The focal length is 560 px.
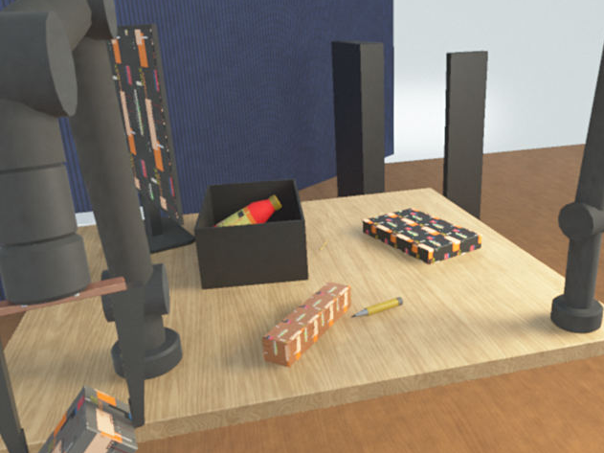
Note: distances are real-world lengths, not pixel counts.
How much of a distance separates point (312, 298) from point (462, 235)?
410mm

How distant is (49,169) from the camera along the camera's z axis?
412 millimetres

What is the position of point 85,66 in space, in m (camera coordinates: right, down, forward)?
(-0.224, -0.166, 0.601)

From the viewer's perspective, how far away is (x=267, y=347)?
81.3 centimetres

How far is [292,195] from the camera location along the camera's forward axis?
132.4 centimetres

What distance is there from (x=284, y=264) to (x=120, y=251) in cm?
38.6

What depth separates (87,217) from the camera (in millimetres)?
2523

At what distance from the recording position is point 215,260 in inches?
41.20

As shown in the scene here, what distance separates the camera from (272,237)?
1.040m

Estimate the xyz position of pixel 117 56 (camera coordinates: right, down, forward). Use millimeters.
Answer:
(-382, -351, 1196)

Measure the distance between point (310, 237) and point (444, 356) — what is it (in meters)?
0.546

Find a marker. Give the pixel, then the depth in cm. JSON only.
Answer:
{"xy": [380, 307], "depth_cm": 93.0}

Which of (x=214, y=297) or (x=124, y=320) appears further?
(x=214, y=297)

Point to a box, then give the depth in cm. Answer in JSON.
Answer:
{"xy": [306, 324], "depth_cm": 83.8}

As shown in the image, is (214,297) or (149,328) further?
(214,297)

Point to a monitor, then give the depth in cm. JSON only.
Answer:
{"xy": [148, 133], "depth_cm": 111.6}

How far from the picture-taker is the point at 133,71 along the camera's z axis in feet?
3.648

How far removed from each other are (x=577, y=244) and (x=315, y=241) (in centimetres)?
58.8

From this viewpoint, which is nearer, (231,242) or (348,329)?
(348,329)

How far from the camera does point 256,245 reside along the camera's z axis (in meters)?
1.043
